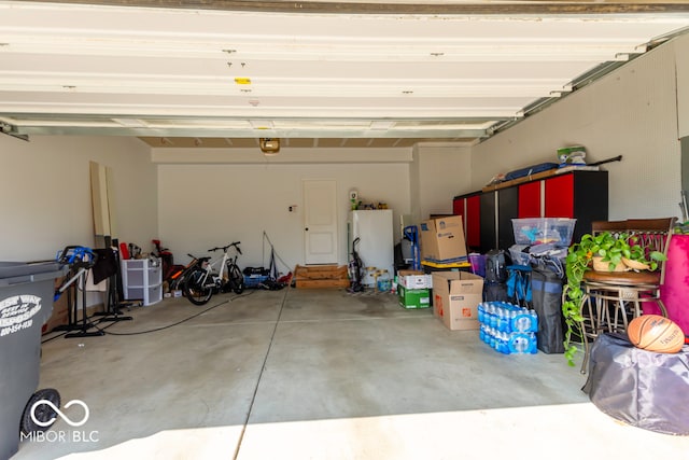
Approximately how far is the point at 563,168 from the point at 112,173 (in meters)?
6.42

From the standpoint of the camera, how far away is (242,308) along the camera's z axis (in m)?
4.62

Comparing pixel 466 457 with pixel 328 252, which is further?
pixel 328 252

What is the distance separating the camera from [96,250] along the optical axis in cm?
389

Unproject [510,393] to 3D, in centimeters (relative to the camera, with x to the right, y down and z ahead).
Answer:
(114, 112, 210)

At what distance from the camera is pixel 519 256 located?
3.40 metres

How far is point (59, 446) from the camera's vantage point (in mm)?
1687

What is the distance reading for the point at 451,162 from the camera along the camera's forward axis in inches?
253

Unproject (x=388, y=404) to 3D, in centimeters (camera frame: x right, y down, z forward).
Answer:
(29, 115, 201)

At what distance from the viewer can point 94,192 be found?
4.50m

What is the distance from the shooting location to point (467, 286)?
11.2 ft

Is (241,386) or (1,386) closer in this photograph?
(1,386)

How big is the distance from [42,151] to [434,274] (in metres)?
5.04

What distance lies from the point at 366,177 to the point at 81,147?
4.98 metres

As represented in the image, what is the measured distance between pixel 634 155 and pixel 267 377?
159 inches

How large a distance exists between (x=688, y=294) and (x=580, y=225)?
1452 mm

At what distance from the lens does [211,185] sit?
673cm

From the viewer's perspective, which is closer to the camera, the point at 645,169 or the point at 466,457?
the point at 466,457

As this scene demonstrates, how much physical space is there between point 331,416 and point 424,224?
3420mm

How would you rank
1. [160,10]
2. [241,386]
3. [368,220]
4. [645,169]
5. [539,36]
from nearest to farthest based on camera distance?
1. [160,10]
2. [539,36]
3. [241,386]
4. [645,169]
5. [368,220]

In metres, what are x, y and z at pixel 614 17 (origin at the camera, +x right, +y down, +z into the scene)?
(1.37, -1.08, 1.55)

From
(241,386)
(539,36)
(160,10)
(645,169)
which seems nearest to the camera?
(160,10)

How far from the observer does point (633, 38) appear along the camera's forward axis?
5.74 feet
